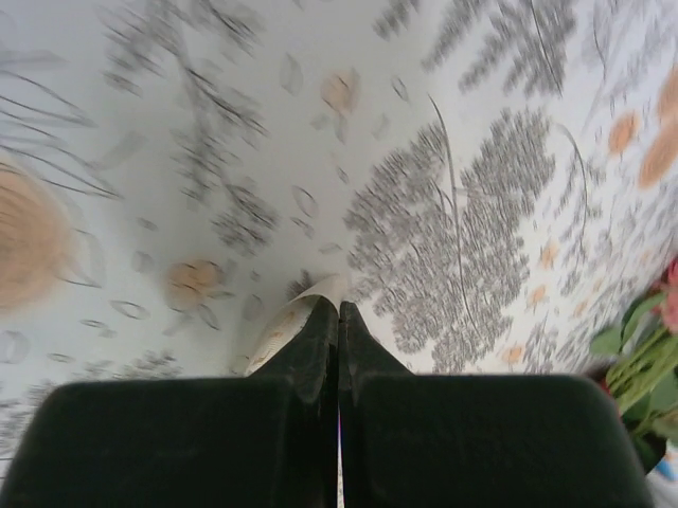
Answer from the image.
Of the spot at pixel (580, 359) and the spot at pixel (36, 116), the one in front from the camera's view is the spot at pixel (36, 116).
Of the spot at pixel (77, 216) and the spot at pixel (239, 239), the one in front from the camera's view is the spot at pixel (77, 216).
Of the spot at pixel (510, 73) and the spot at pixel (150, 405), the one in front from the camera's view is the spot at pixel (150, 405).
Measured in 3D, the distance from the spot at pixel (150, 405) to the spot at pixel (47, 181) is 7.9 cm.
The distance from the spot at pixel (239, 239) to the spot at pixel (77, 216) is 4.1 cm.
The vector from the spot at pixel (580, 359) to the spot at pixel (510, 73) has a length of 28.1 cm.
